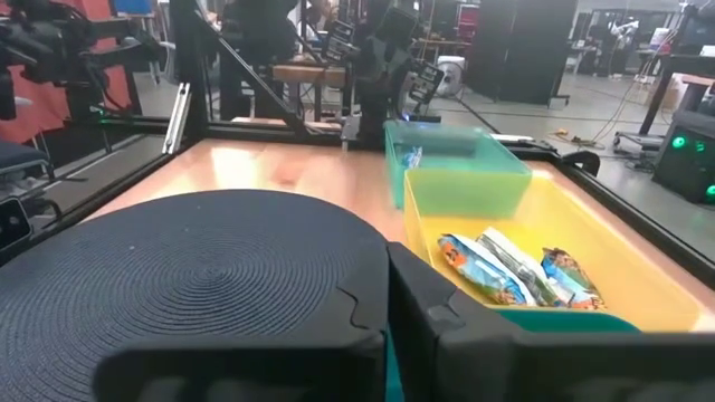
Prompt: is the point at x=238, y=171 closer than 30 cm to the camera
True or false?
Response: False

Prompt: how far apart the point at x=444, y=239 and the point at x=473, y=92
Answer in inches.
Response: About 240.7 in

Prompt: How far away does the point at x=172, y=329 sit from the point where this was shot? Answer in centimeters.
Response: About 28.6 cm

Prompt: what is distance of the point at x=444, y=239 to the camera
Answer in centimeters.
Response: About 39.9 cm

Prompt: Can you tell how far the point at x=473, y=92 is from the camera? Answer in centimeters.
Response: About 593.0 cm

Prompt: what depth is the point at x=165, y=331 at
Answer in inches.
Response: About 11.2 in

